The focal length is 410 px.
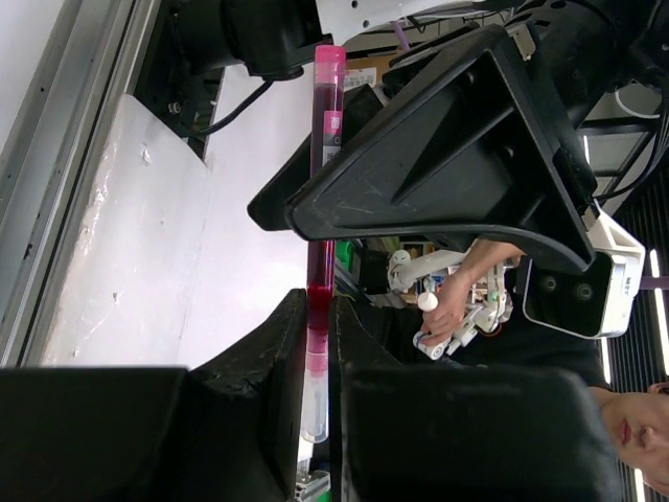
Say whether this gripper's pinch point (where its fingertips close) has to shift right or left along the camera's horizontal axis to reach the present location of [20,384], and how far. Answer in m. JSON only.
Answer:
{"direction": "left", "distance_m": 0.019}

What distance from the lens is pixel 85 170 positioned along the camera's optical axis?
32.1 centimetres

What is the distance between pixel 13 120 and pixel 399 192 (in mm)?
279

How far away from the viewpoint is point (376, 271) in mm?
1023

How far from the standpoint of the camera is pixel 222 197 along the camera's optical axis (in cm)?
50.1

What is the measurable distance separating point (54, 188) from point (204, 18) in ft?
0.682

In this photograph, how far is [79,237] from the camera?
0.310 m

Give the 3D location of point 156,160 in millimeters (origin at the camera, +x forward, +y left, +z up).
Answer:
(385, 168, 89)

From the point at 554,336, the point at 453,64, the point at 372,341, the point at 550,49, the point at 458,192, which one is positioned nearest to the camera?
the point at 372,341

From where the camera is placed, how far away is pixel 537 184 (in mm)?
147

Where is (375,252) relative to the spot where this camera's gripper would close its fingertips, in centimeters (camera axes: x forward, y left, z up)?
(90.5, -11.1, 2.2)

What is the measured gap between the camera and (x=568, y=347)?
3.253 feet

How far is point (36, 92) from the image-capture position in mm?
283

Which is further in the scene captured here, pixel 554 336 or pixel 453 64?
pixel 554 336

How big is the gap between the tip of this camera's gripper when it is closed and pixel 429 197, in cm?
5.3

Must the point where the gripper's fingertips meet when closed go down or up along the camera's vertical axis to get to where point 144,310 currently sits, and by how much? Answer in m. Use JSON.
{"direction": "down", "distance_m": 0.034}

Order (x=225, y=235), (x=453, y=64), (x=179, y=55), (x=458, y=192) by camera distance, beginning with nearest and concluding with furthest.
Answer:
1. (x=453, y=64)
2. (x=458, y=192)
3. (x=179, y=55)
4. (x=225, y=235)

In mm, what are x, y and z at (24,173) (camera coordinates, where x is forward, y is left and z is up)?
(276, 211, 56)

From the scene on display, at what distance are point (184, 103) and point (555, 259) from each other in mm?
388

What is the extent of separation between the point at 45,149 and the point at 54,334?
132 mm

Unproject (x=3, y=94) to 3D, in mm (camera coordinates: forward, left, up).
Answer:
(263, 214, 103)

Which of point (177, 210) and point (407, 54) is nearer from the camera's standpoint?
point (407, 54)

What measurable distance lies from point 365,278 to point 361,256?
0.188ft

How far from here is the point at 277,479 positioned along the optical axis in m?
0.073

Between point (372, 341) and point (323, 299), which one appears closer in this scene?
point (372, 341)

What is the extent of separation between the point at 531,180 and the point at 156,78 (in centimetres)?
35.9

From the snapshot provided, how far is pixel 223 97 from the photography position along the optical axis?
504 mm
